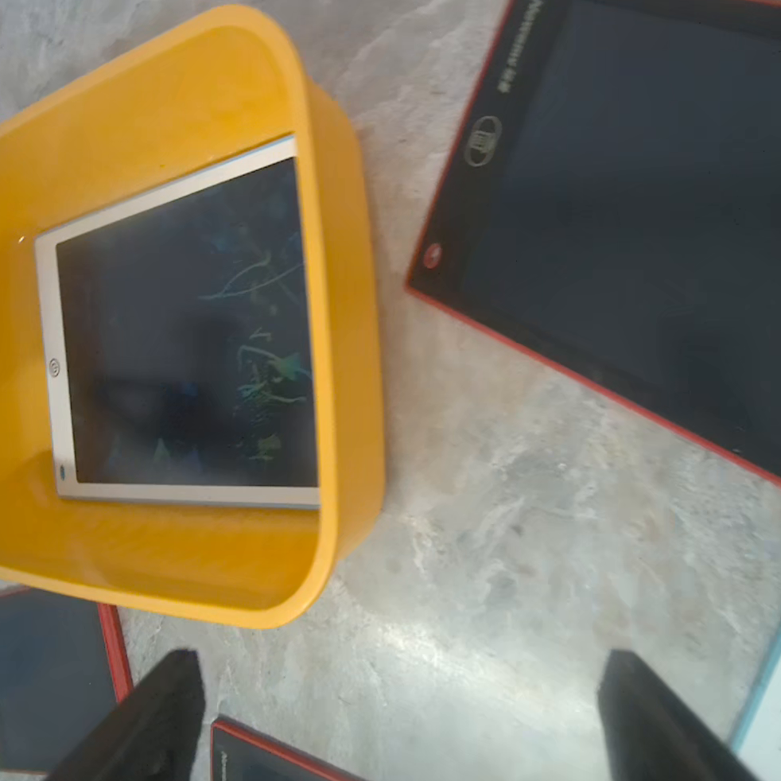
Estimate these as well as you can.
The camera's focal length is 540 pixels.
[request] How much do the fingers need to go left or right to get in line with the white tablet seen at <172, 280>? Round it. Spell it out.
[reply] Fifteen centimetres left
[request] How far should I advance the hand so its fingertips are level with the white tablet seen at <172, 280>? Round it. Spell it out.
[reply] Twenty-five centimetres
